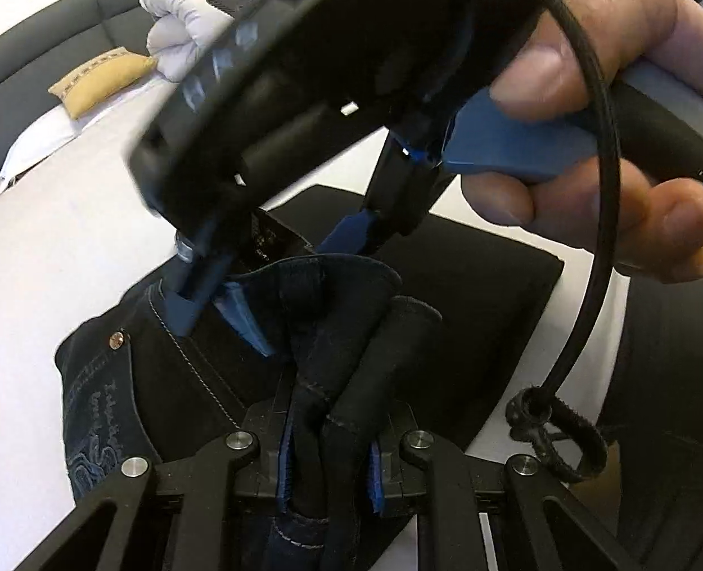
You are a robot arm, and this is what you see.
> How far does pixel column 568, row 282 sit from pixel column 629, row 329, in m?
Roughly 0.074 m in a straight line.
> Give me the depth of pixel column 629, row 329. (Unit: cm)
22.4 cm or so.
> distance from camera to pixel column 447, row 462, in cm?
Approximately 7.2 cm.
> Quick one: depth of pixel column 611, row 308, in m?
Depth: 0.246 m.
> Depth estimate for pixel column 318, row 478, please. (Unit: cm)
The depth is 8.3 cm.
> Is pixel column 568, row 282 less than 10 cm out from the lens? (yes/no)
No.
